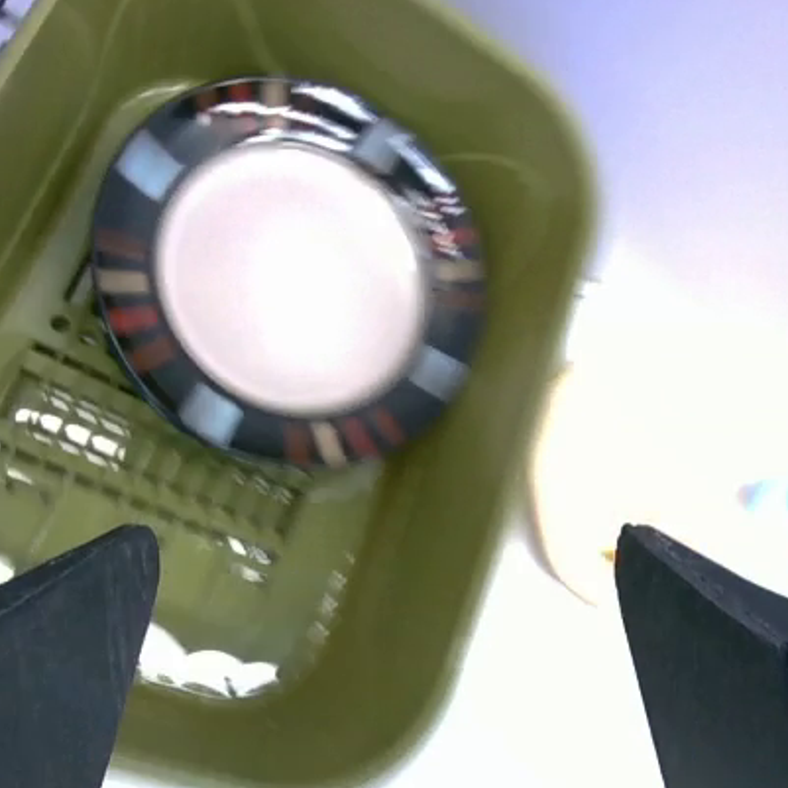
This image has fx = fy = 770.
Is the width of the red-rimmed black plate at (248, 118) greater than 100 mm?
A) No B) Yes
-> B
Which lateral direction should the red-rimmed black plate at (248, 118) be displaced in so that it is horizontally centred in the frame, the camera remaining stationary?
A) right B) left
-> A
